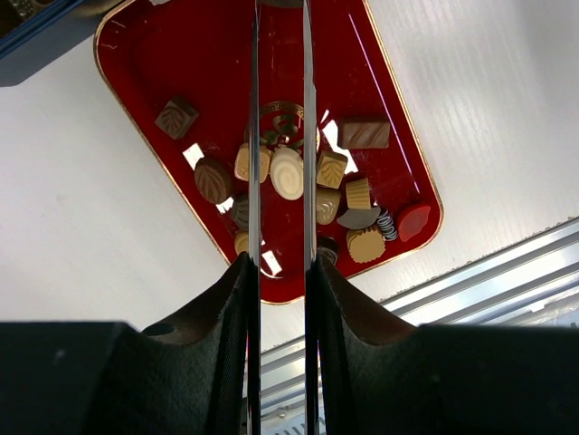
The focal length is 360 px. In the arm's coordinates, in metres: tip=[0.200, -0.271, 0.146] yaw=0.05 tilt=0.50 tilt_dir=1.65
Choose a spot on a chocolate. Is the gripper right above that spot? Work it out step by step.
Chocolate: at (288, 173)
Spot straight below the gripper: (286, 184)
Offset right in the image ≈ 0.001 m
Offset up in the image ≈ 0.008 m
Image right, in the arm's axes = (cos(yaw), sin(yaw)) = (cos(0.05), sin(0.05)) = (0.999, 0.050)
Image up, in the arm's axes = (-sin(yaw), cos(yaw)) = (-0.050, 0.999)
Move = offset right × image right + offset up × image up = 0.001 × (0.999, 0.050) + 0.008 × (-0.050, 0.999) = (0.001, 0.008) m
Target = tip + move = (0.200, -0.271) + (0.001, 0.008) = (0.201, -0.263) m
Distance to move = √(0.001² + 0.008²) = 0.008 m
Lined up (within 0.02 m)? 0.008 < 0.02, so yes
